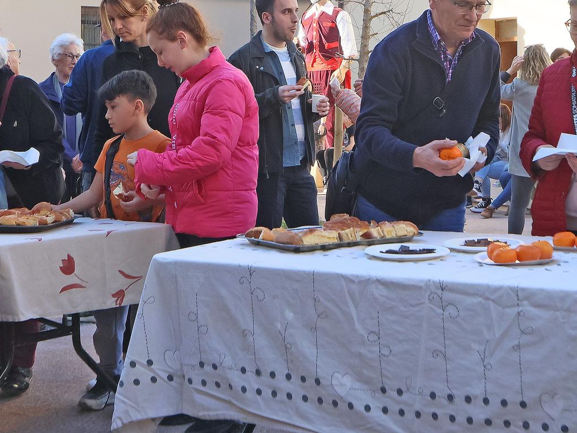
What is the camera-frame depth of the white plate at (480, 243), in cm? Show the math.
Opposite edges: (443, 245), (507, 241)
True size across the view ≈ 19.9 cm
Size in the image = √((507 − 443)² + (245 − 241)²) = 64 px
Focal length ≈ 970 px
Distance from the camera = focal length × true size ÷ size in the image = 970 × 19.9 ÷ 64 = 301.6 cm
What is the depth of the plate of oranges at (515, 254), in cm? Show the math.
Opposite edges: (478, 254), (554, 252)
True size across the view ≈ 20.6 cm
Size in the image = √((554 − 478)² + (254 − 252)²) = 76 px
Distance from the camera = focal length × true size ÷ size in the image = 970 × 20.6 ÷ 76 = 262.9 cm
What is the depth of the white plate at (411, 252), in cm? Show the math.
Opposite edges: (364, 252), (448, 252)
True size across the view ≈ 24.1 cm
Size in the image = 448 − 364 = 84 px
Distance from the camera = focal length × true size ÷ size in the image = 970 × 24.1 ÷ 84 = 278.3 cm
